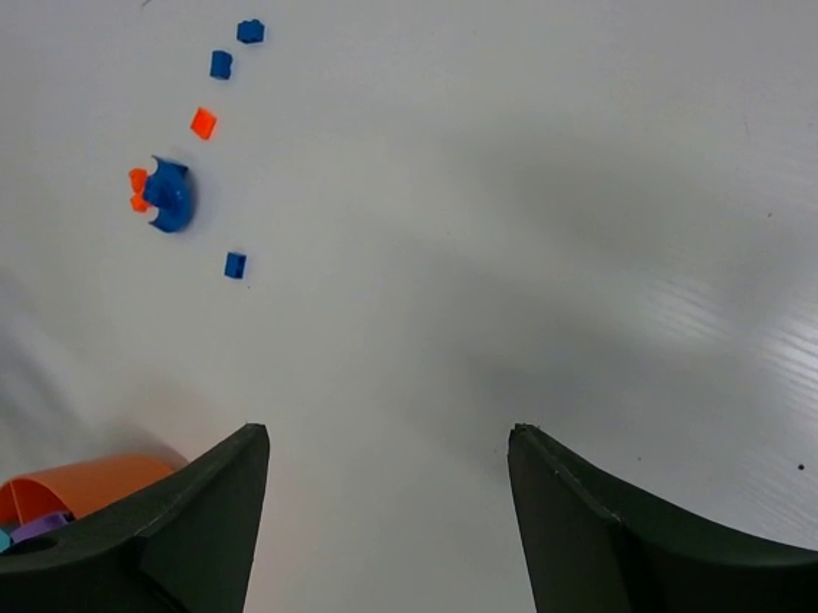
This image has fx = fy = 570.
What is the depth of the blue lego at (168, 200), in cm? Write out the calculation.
Physical size ≈ 4.7 cm
Opposite edges: (159, 228), (180, 165)
Size in the image = √((180 - 159)² + (228 - 165)²) = 66 px
Distance = focal length · physical size / size in the image = 570 · 4.7 / 66 = 40.6 cm
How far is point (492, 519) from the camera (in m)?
0.294
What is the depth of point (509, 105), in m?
0.274
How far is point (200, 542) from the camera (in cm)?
9.7
